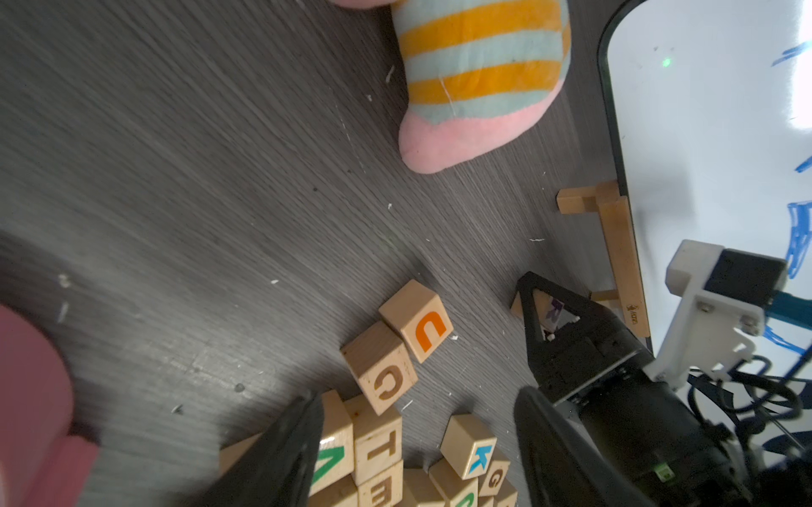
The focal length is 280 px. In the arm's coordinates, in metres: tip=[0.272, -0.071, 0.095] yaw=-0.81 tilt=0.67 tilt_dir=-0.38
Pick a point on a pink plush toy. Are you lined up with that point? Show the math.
Pink plush toy: at (483, 51)
Going straight down, the gripper lands at: (328, 315)
Gap right in the image ≈ 0.041 m
Gap up in the image ≈ 0.113 m
Image right, in the arm's axes = (cos(yaw), sin(yaw)) = (cos(-0.81), sin(-0.81)) = (0.689, -0.724)
Image up, in the arm's axes = (-sin(yaw), cos(yaw)) = (0.724, 0.689)
Move = gap right · image right + gap up · image up = 0.041 · (0.689, -0.724) + 0.113 · (0.724, 0.689) = (0.110, 0.048) m
Goal = tip + move = (0.272, -0.071) + (0.110, 0.048) = (0.382, -0.023) m
Distance to move = √(0.110² + 0.048²) = 0.120 m
Lined up (within 0.02 m)? 0.120 ≥ 0.02, so no
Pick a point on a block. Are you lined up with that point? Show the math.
Block: at (412, 310)
Going straight down, the gripper lands at: (328, 315)
Gap right in the image ≈ 0.040 m
Gap up in the image ≈ 0.001 m
Image right, in the arm's axes = (cos(yaw), sin(yaw)) = (cos(-0.81), sin(-0.81)) = (0.689, -0.724)
Image up, in the arm's axes = (-sin(yaw), cos(yaw)) = (0.724, 0.689)
Move = gap right · image right + gap up · image up = 0.040 · (0.689, -0.724) + 0.001 · (0.724, 0.689) = (0.028, -0.028) m
Goal = tip + move = (0.272, -0.071) + (0.028, -0.028) = (0.300, -0.099) m
Distance to move = √(0.028² + (-0.028)²) = 0.040 m
Lined up (within 0.02 m)? 0.040 ≥ 0.02, so no
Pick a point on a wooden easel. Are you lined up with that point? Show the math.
Wooden easel: at (599, 199)
Going straight down, the gripper lands at: (328, 315)
Gap right in the image ≈ 0.207 m
Gap up in the image ≈ 0.054 m
Image right, in the arm's axes = (cos(yaw), sin(yaw)) = (cos(-0.81), sin(-0.81)) = (0.689, -0.724)
Image up, in the arm's axes = (-sin(yaw), cos(yaw)) = (0.724, 0.689)
Move = gap right · image right + gap up · image up = 0.207 · (0.689, -0.724) + 0.054 · (0.724, 0.689) = (0.182, -0.113) m
Goal = tip + move = (0.272, -0.071) + (0.182, -0.113) = (0.454, -0.184) m
Distance to move = √(0.182² + (-0.113)²) = 0.214 m
Lined up (within 0.02 m)? 0.214 ≥ 0.02, so no
